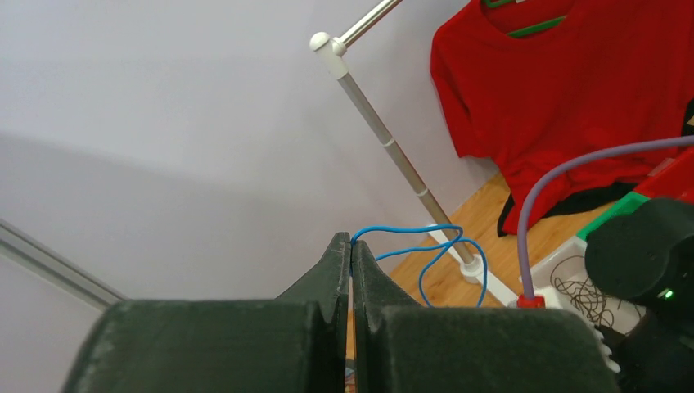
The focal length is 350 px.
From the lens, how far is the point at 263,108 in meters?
0.660

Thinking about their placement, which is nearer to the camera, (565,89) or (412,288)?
(565,89)

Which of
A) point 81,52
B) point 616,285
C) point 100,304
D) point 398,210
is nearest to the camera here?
point 616,285

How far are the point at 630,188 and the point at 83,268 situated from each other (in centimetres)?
101.4

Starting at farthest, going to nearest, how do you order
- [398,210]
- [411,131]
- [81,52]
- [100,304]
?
1. [398,210]
2. [411,131]
3. [100,304]
4. [81,52]

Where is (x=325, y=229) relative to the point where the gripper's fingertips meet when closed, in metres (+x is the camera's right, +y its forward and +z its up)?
(-0.062, 0.643, -0.047)

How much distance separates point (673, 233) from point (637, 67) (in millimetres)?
547

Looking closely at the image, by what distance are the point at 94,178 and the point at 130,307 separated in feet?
2.280

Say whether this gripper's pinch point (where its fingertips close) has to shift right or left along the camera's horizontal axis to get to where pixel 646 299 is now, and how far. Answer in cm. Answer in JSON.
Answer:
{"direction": "right", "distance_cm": 17.7}

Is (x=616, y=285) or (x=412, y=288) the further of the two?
(x=412, y=288)

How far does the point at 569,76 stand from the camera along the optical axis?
25.77 inches

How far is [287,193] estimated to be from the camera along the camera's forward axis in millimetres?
730

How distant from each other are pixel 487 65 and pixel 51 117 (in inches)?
30.13

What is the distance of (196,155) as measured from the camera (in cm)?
64.1

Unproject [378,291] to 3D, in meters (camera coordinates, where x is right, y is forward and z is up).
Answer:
(0.006, 0.088, -0.023)

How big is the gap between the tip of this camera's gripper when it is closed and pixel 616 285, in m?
0.188

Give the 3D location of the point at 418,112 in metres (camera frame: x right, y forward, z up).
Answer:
(0.145, 0.788, 0.195)

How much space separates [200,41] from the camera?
58.7cm

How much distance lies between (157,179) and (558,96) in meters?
0.775

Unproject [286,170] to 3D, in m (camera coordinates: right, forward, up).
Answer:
(-0.136, 0.714, 0.059)

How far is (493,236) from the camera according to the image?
2.596 ft

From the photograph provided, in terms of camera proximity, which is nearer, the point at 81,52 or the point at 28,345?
the point at 81,52

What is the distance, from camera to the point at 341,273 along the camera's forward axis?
10.1 centimetres

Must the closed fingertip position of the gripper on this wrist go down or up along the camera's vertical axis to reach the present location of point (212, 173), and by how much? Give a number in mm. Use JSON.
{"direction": "up", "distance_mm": 68}

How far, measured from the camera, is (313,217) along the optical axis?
0.771 metres

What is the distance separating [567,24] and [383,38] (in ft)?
1.062

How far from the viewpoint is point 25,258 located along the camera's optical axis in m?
0.570
